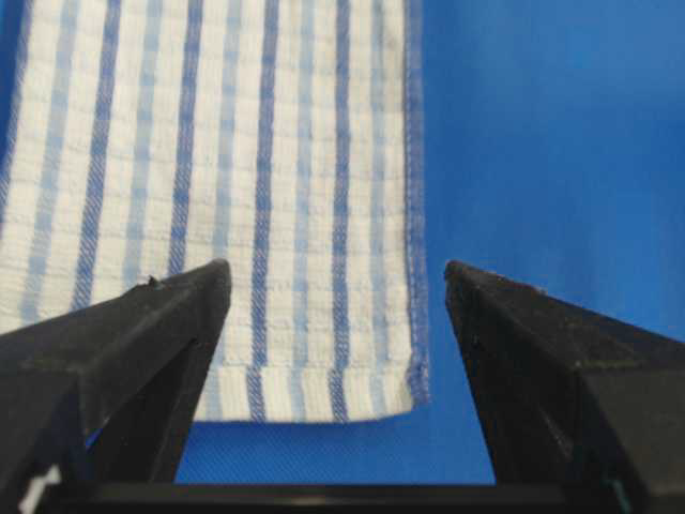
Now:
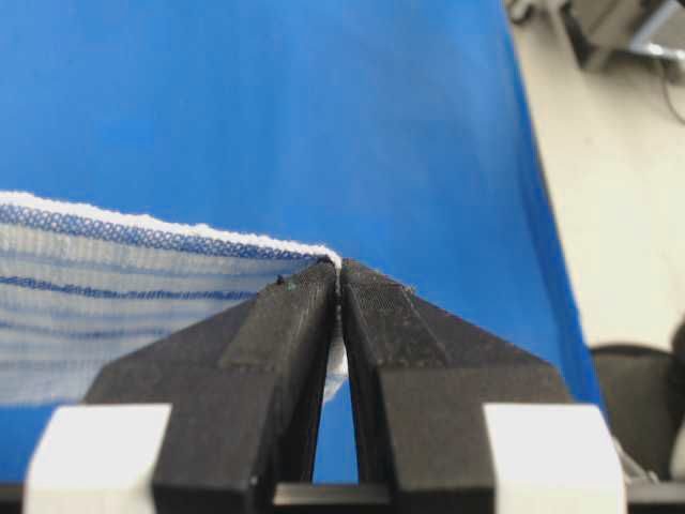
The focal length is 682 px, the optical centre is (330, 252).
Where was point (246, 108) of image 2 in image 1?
out of view
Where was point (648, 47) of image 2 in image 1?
out of view
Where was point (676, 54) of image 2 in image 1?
out of view
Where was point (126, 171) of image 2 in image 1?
out of view
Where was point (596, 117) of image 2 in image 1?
out of view
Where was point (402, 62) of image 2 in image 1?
out of view
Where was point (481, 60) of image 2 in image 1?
out of view
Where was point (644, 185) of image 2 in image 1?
out of view
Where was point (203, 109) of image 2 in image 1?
out of view
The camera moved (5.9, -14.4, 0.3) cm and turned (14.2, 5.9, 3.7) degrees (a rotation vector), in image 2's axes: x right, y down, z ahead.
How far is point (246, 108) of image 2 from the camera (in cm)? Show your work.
In image 1: out of view, so can't triangulate
Depth by eye ≈ 39.4 cm
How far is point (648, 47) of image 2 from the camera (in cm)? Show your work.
In image 1: out of view, so can't triangulate
Depth by eye ≈ 160.4 cm
